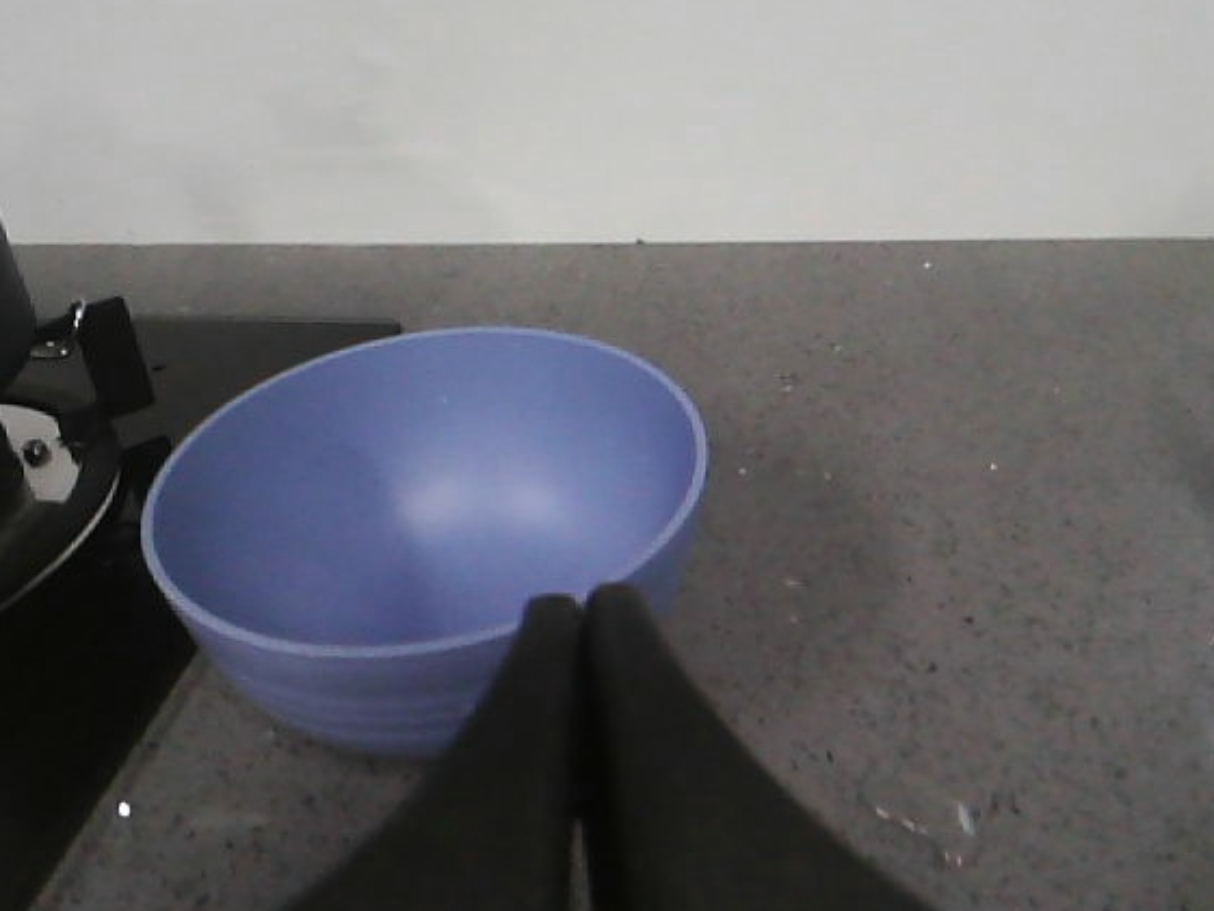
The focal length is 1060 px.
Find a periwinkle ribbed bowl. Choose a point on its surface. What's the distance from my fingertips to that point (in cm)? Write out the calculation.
Where the fingertips would meet: at (596, 668), depth: about 11.7 cm
Periwinkle ribbed bowl: at (353, 533), depth: about 34.1 cm
Forward = object depth - fingertip depth = 34.1 - 11.7 = 22.4 cm
Right of the fingertips: about -7.7 cm
Down from the fingertips: about 1.7 cm
Straight-line distance = sqrt(forward^2 + right^2 + down^2) = sqrt(22.4^2 + (-7.7)^2 + 1.7^2) = 23.7 cm
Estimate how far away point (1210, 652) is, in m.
0.306
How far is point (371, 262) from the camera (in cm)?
58.3
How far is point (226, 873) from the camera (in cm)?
26.7
